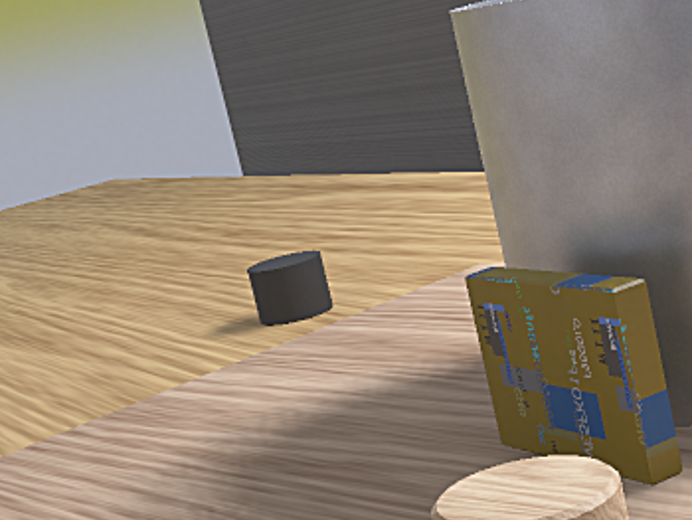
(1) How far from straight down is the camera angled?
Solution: 81 deg
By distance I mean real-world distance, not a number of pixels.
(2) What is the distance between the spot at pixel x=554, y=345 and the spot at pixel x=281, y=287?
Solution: 300 mm
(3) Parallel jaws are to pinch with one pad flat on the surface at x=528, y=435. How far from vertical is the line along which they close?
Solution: 90 deg
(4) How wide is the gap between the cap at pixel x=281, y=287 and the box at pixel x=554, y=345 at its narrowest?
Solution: 258 mm
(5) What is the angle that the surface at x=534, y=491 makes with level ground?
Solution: 0 deg
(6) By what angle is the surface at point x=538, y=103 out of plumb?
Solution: 0 deg
